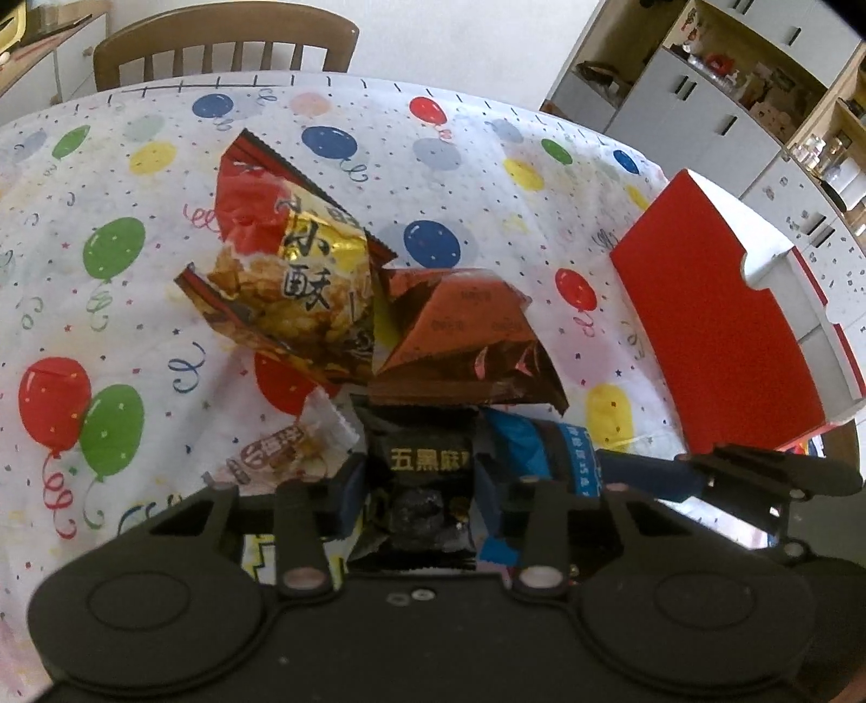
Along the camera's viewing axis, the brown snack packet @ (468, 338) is 153 millimeters out.
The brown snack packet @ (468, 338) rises 56 millimeters from the work surface.
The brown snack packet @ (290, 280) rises 63 millimeters from the work surface.
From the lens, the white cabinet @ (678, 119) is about 1572 millimeters away.
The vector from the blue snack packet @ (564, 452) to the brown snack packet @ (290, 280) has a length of 129 millimeters.
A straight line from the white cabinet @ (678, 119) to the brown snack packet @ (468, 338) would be 2399 millimeters long.
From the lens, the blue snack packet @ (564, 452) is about 162 millimeters away.
